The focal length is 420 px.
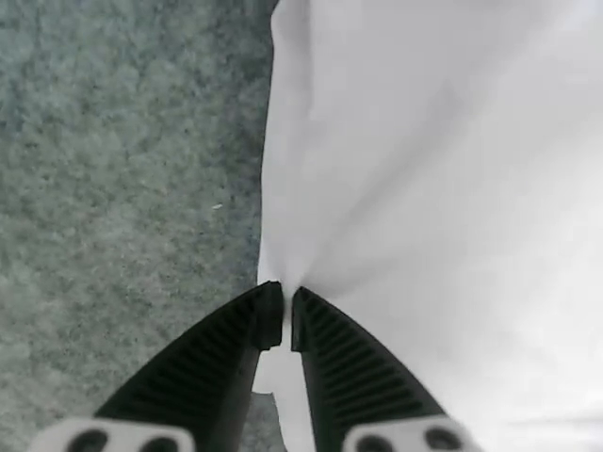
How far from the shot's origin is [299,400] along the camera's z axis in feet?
0.533

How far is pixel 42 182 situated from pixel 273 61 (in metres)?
0.084

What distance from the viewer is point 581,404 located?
15.4 centimetres

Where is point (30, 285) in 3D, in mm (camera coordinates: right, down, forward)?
(-100, 21, 153)

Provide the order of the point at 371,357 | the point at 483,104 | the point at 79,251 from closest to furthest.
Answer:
1. the point at 371,357
2. the point at 483,104
3. the point at 79,251

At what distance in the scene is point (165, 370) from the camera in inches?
3.59

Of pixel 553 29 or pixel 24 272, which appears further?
pixel 24 272

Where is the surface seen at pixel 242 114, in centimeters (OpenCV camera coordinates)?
(-2.0, -3.3, 12.6)

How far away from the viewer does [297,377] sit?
0.156 m

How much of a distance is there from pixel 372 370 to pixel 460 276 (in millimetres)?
62

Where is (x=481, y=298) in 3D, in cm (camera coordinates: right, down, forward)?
(5.8, 2.5, 14.5)

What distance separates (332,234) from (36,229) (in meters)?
0.099

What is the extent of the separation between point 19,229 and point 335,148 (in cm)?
11.0

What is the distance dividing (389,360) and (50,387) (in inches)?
5.88

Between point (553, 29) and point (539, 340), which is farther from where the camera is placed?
point (539, 340)

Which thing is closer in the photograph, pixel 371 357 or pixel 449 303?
pixel 371 357

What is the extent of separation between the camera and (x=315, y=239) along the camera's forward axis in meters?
0.137

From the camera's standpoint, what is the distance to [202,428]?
3.10 inches

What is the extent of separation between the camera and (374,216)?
13.4 centimetres

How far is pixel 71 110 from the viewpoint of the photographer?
12.7 cm

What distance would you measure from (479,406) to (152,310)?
4.92 inches

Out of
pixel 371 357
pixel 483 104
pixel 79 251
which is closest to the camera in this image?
pixel 371 357

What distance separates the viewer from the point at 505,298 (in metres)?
0.144
